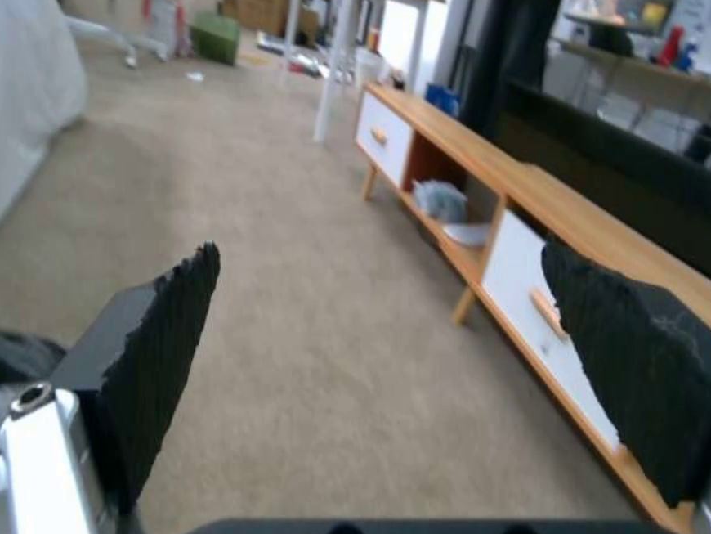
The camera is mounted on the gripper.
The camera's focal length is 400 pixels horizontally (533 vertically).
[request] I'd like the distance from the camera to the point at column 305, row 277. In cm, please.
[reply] 123.7
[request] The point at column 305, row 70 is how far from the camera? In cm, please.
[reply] 371.0
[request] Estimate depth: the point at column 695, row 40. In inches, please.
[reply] 79.6
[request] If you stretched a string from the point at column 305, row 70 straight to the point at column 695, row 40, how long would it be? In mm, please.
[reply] 2829
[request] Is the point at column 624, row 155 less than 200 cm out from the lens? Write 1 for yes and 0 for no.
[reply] 1
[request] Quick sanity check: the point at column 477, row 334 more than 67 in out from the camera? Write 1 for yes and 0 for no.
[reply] 0
